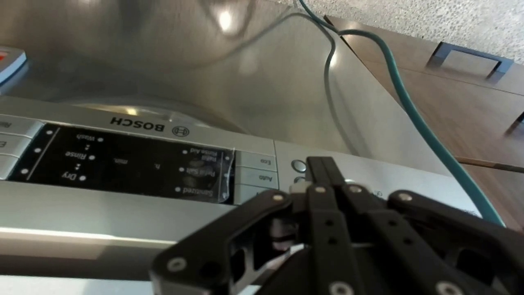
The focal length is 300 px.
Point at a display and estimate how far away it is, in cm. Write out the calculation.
Position in the image: (135, 157)
Opposite edges: (43, 154), (225, 174)
Apparent size = √((225 − 43)² + (174 − 154)²) = 183 px
Real size ≈ 10.6 cm
Depth = focal length × real size / apparent size = 300 × 10.6 / 183 = 17.4 cm
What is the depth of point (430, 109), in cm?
44.3
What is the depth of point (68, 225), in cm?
14.9
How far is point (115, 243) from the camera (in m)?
0.15
